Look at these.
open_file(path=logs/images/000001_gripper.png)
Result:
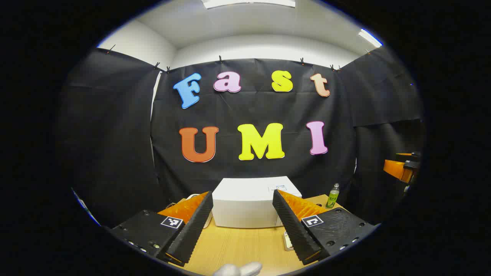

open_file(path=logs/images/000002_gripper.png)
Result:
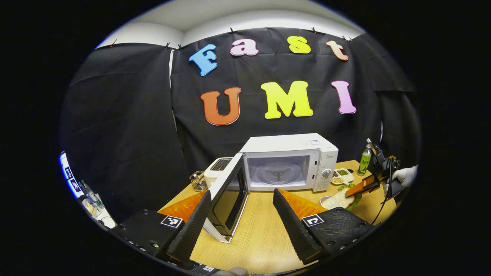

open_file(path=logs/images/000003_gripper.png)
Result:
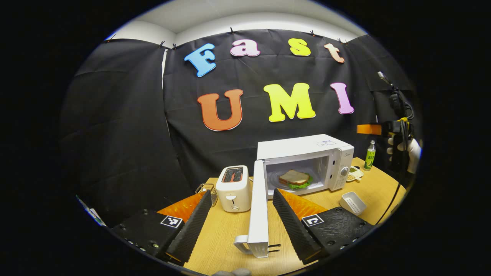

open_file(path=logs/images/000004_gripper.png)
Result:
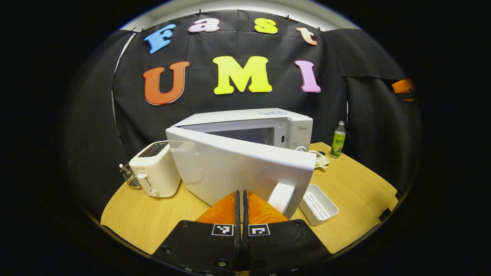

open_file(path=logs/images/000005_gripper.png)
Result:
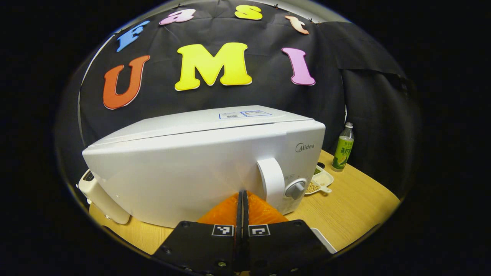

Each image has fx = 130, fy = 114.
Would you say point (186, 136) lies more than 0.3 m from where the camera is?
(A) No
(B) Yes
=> A
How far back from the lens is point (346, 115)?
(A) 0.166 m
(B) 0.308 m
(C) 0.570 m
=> C
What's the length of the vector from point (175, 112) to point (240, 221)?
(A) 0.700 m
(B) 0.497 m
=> B
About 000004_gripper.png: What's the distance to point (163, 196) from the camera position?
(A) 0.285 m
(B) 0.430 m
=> A
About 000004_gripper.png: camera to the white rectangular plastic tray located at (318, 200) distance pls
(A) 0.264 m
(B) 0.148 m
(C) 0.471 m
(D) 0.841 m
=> A
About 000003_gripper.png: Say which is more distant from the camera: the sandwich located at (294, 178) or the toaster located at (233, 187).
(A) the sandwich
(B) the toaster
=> A
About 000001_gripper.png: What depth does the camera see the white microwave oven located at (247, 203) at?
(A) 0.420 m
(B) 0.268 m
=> A
